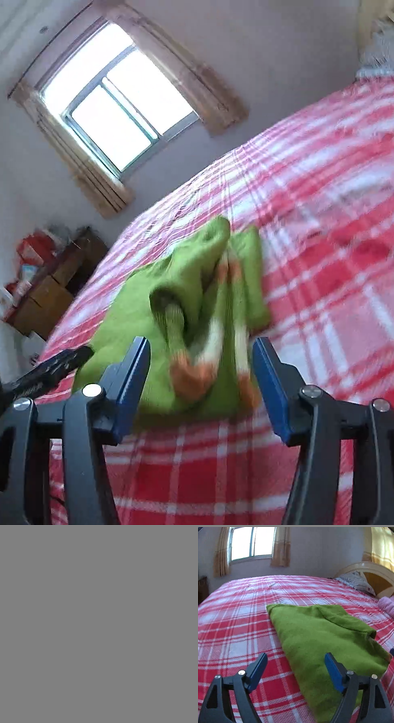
Operator: the depth at the red plaid bed at column 237, row 620? Round it.
Robot: Somewhere near 24 centimeters.
Operator: Say which is more distant from the camera: the small green knitted garment at column 322, row 638 or the patterned pillow at column 356, row 582.
Robot: The patterned pillow is further.
Operator: What is the depth value of the spot at column 286, row 576? Round it.
Robot: Roughly 96 centimeters.
Operator: Taking 4.9 centimeters as the threshold, is the spot at column 309, row 691 beyond it from the camera?
Robot: yep
Operator: Between the spot at column 272, row 555 and the spot at column 252, row 630, what's closest to the camera?
Robot: Looks like the spot at column 252, row 630.
Operator: Depth order question: does the spot at column 293, row 619 come after the spot at column 239, row 560 going away from the camera?
Robot: nope
Operator: depth from camera for the spot at column 350, row 634
Round it.
Robot: That's 17 centimeters.
